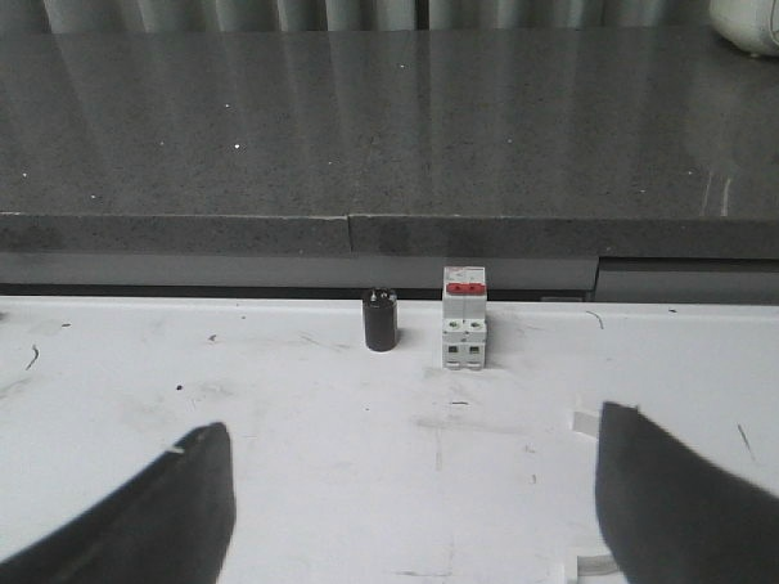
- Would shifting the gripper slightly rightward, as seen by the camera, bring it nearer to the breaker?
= yes
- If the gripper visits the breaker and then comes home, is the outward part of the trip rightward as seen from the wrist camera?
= yes
